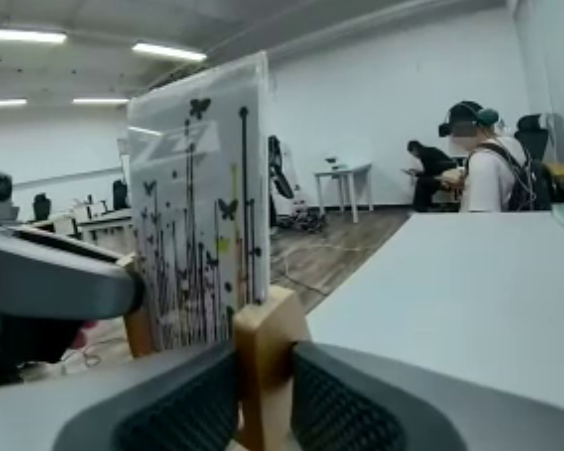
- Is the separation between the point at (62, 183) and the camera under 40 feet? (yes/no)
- yes
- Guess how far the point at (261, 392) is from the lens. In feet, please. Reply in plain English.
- The depth is 0.3 feet.
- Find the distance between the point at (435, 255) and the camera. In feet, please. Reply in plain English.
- The point at (435, 255) sits about 2.4 feet away.
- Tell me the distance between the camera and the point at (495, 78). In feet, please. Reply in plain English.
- Maybe 10.8 feet.
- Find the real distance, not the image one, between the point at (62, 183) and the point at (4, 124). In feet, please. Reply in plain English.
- Just about 5.7 feet.
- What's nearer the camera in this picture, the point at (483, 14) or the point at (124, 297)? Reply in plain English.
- The point at (124, 297) is closer.
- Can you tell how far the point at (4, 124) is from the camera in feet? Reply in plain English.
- The camera is 14.5 feet from the point at (4, 124).
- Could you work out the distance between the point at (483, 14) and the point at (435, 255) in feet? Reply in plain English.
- It comes to 14.7 feet.
